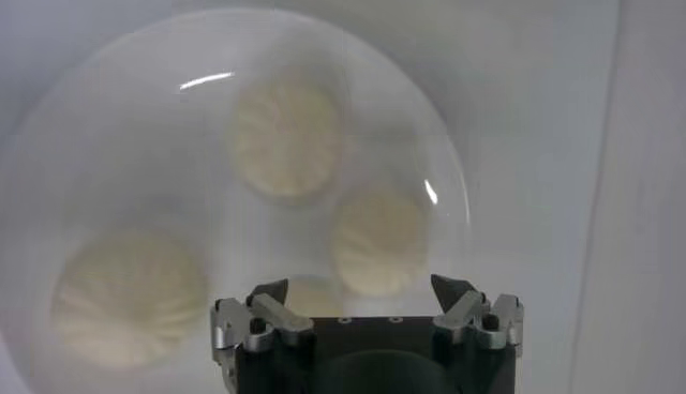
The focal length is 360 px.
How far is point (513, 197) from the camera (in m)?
0.327
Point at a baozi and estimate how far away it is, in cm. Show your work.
Position in the image: (378, 240)
Endpoints: (379, 187), (379, 294)
Apparent size = 294 - 187 = 107 px
Physical size ~ 8.6 cm
Depth = focal length * physical size / apparent size = 360 * 8.6 / 107 = 28.9 cm
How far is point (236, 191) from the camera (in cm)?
24.8
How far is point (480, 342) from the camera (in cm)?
14.7
